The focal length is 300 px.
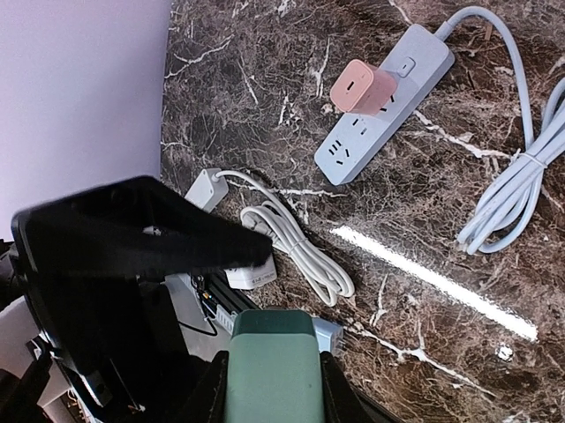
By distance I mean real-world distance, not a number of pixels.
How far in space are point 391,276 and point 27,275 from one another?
11.99 inches

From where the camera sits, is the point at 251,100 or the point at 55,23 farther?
the point at 55,23

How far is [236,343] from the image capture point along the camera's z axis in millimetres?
82

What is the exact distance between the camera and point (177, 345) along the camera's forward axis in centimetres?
15.5

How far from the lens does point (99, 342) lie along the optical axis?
0.105 m

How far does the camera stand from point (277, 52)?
0.359m

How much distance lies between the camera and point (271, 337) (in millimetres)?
83

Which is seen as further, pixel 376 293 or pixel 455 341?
pixel 376 293

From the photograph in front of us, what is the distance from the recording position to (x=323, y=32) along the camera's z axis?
30.0 cm

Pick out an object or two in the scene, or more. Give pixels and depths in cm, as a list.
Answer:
- green plug (268, 367): 7.5 cm

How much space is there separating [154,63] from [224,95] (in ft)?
1.125

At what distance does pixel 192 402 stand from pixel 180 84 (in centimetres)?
62.8

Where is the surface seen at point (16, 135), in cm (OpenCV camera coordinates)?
(-58.3, -17.4, 49.5)

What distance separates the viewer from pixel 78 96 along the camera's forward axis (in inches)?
22.24

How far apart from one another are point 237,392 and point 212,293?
581 mm

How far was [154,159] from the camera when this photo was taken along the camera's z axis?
2.491ft

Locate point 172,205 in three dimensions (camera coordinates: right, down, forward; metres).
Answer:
(-0.037, -0.002, 0.106)
